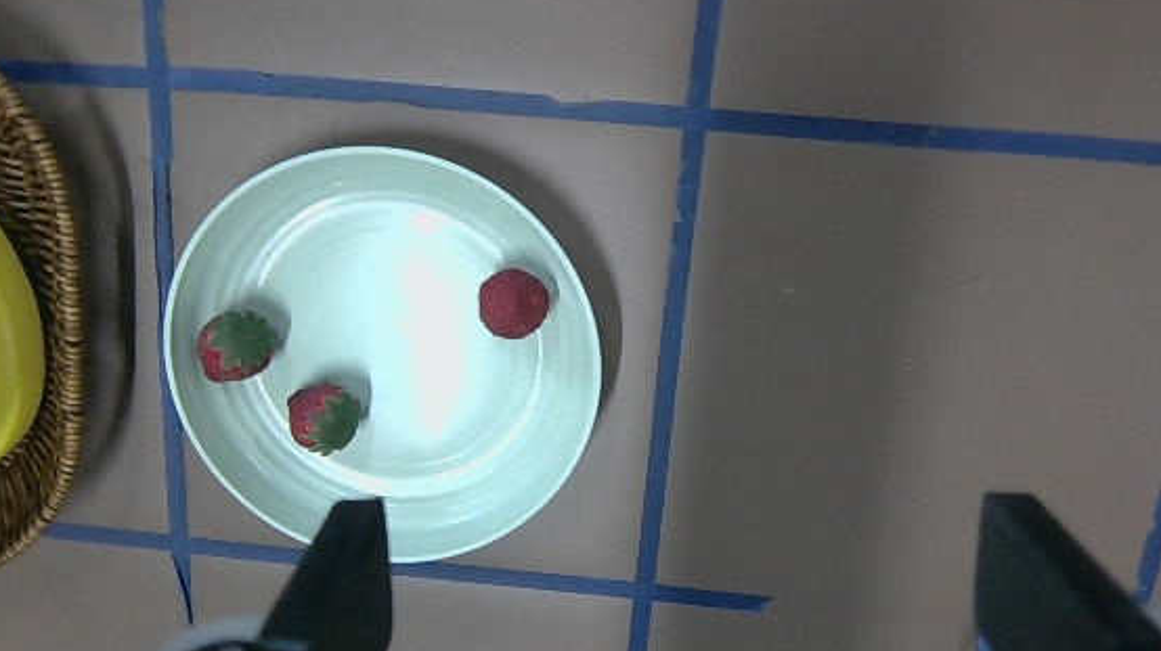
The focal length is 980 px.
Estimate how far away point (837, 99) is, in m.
0.414
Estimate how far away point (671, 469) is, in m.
0.466
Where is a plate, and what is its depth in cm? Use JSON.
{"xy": [363, 248], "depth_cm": 44.1}
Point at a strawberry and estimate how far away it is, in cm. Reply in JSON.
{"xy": [325, 413], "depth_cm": 43.7}
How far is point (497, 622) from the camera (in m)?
0.496
